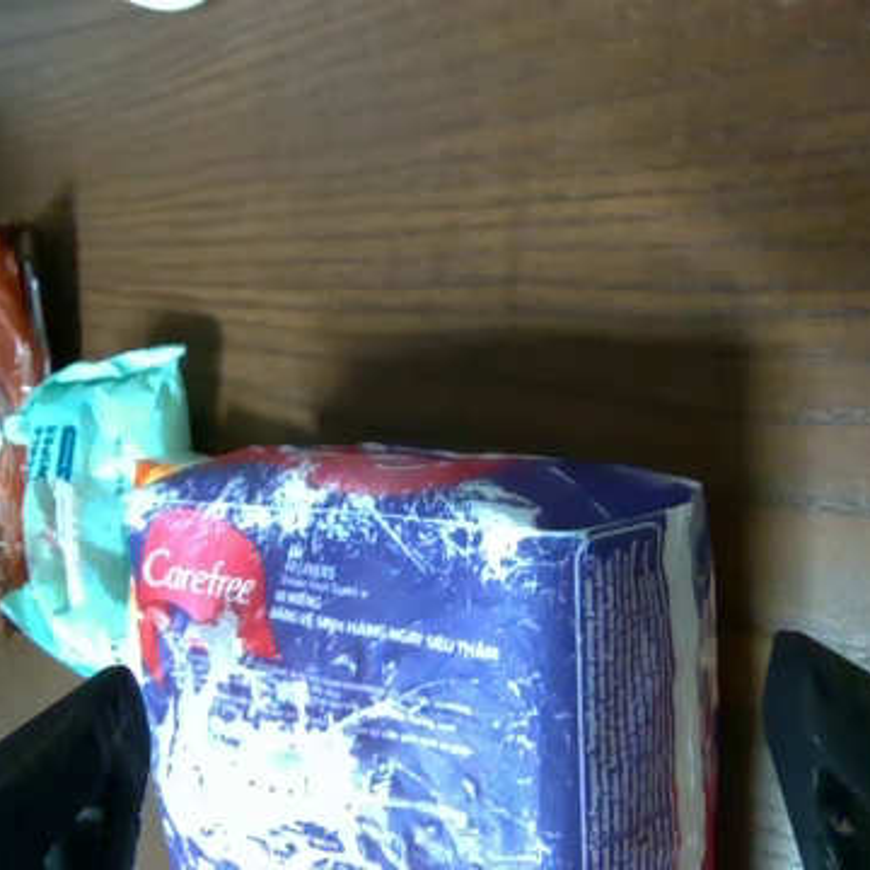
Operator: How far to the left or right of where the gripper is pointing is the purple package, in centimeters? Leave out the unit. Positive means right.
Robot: -0.1
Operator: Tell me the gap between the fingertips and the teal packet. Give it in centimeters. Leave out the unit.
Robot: 19.4
